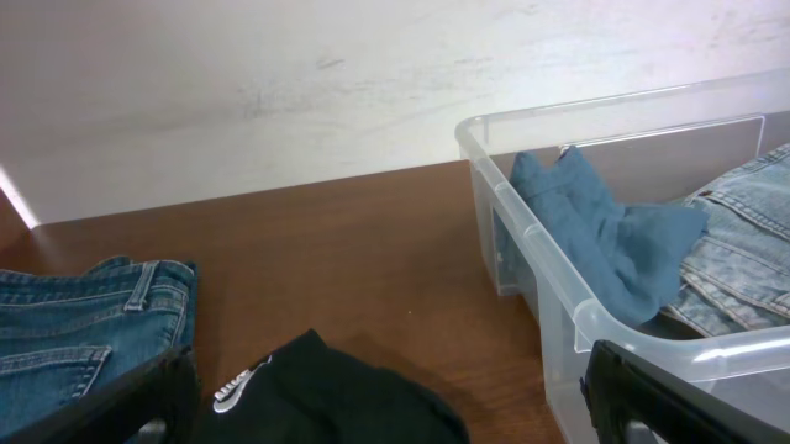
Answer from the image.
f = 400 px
To point the jaws dead-on at the black garment at (319,398), how much should they move horizontally and vertically in the end effector's frame? Give it in cm.
=> 4.6 centimeters left / 12.7 centimeters down
Still short of the blue cloth at (626,242) after the jaws advance 10 centimeters straight ahead? Reply YES or NO.
=> YES
What's the depth of the white logo at (228,395) in this frame? Give it in cm.
=> 23.3 centimeters
For this image, determine the depth of the black garment at (319,398). Give it in cm.
=> 23.8 centimeters
If the end effector should aim straight at the white logo at (228,395), what in-plane move is needed? Give it in cm.
=> 9.7 centimeters left / 12.1 centimeters down
Are my fingertips within 60 centimeters of the container at (664,137)? Reply YES or NO.
=> YES
What direction, left or right, puts the gripper in line with the denim at (91,322)?
=> left
